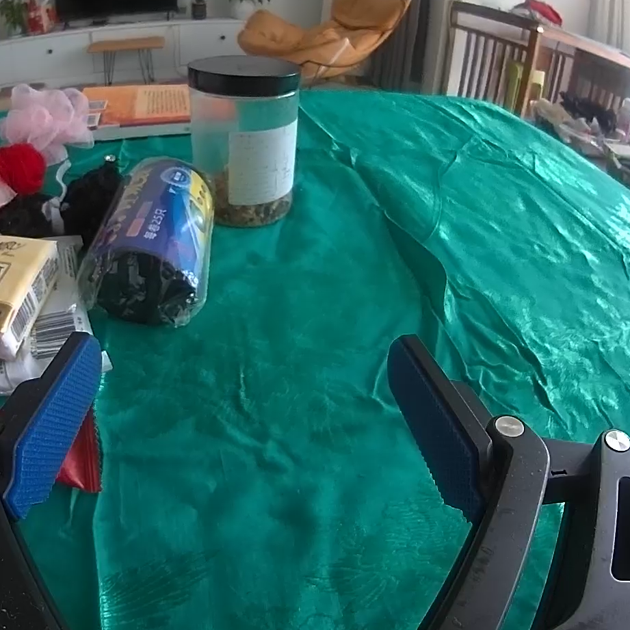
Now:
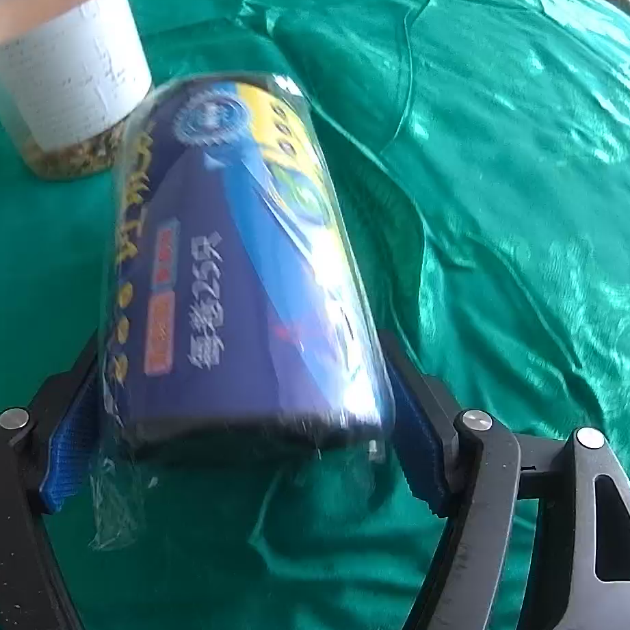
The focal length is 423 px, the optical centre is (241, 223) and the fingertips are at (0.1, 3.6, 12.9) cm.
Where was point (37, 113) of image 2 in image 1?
[239, 180]
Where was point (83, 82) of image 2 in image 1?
[272, 170]
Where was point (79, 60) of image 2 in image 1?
[275, 157]
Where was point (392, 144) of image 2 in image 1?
[429, 240]
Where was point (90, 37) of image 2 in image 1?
[283, 145]
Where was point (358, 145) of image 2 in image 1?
[412, 236]
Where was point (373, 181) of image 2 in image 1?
[419, 254]
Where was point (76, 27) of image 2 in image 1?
[279, 138]
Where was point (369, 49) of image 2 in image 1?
[416, 187]
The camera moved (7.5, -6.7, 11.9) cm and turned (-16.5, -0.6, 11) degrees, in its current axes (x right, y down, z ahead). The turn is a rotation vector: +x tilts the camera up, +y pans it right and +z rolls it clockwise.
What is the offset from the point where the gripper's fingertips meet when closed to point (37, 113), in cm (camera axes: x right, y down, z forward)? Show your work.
Match in image 1: (239, 180)
Lens distortion: too large to triangulate
Depth ≈ 16.1 cm
Right of the camera ≈ -8.7 cm
Down from the camera ≈ -4.7 cm
Offset = (right, down, depth) - fingertips = (-8.7, -4.7, 16.1) - (0.1, 3.6, 12.9) = (-8.8, -8.3, 3.2) cm
Would the fingertips close on that exact spot? no
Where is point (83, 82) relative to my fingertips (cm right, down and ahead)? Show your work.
Match in image 1: (272, 170)
Lens distortion: too large to triangulate
Depth ≈ 16.1 cm
Right of the camera ≈ -6.6 cm
Down from the camera ≈ -5.9 cm
Offset = (right, down, depth) - fingertips = (-6.6, -5.9, 16.1) - (0.1, 3.6, 12.9) = (-6.7, -9.5, 3.2) cm
Would the fingertips close on that exact spot? no
